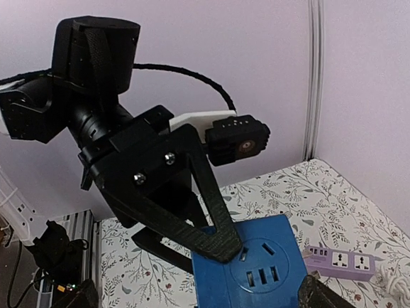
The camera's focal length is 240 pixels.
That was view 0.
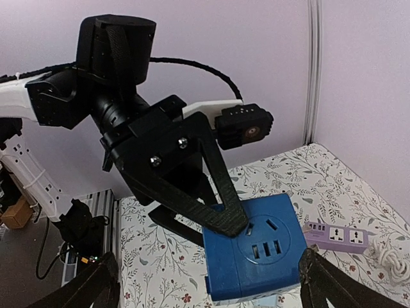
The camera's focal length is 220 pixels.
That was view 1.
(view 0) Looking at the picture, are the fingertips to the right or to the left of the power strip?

Left.

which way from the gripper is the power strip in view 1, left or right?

Right.

